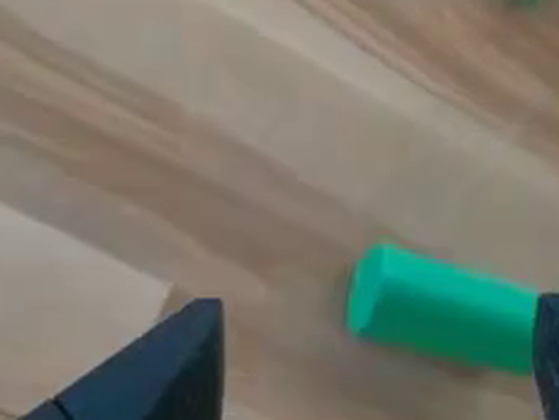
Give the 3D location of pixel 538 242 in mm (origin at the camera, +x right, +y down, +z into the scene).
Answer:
(96, 12, 290)

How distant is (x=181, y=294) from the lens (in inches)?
10.27

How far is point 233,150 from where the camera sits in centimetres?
26.6

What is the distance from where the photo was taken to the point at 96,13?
25.7cm

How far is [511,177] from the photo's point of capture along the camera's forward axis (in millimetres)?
288

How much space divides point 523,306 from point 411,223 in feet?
0.156

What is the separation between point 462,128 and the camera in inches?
11.19

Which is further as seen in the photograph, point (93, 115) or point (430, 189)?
point (430, 189)

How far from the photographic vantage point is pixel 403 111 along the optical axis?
0.279 meters

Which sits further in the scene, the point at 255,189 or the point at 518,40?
the point at 518,40

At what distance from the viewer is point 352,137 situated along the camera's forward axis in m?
0.275

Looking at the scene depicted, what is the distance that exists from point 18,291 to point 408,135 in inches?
5.53

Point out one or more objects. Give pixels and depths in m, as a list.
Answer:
- green cylinder (443, 306): 0.254 m

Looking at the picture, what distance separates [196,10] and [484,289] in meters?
0.133

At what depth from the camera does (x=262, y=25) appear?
0.269 meters

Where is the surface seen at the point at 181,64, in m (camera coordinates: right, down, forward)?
(-0.032, -0.048, 0.263)

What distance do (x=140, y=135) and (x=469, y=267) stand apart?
125mm

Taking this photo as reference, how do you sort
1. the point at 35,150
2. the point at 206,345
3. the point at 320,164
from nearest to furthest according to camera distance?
the point at 206,345
the point at 35,150
the point at 320,164
